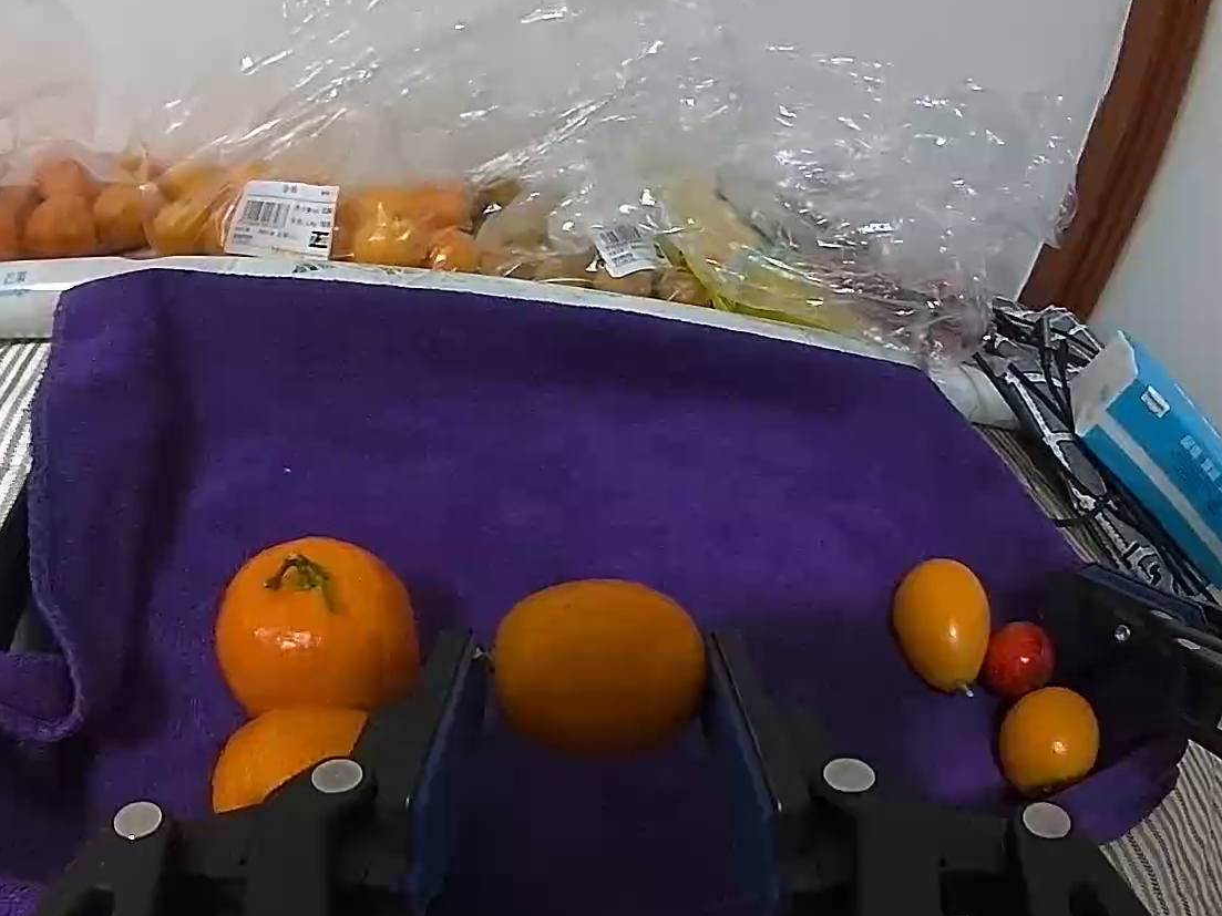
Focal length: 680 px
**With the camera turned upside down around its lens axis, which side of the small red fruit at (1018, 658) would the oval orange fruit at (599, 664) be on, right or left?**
right

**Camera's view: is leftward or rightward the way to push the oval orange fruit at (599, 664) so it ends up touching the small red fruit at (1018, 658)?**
rightward

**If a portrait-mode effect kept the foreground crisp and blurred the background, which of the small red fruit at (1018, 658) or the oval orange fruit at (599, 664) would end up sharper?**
the oval orange fruit

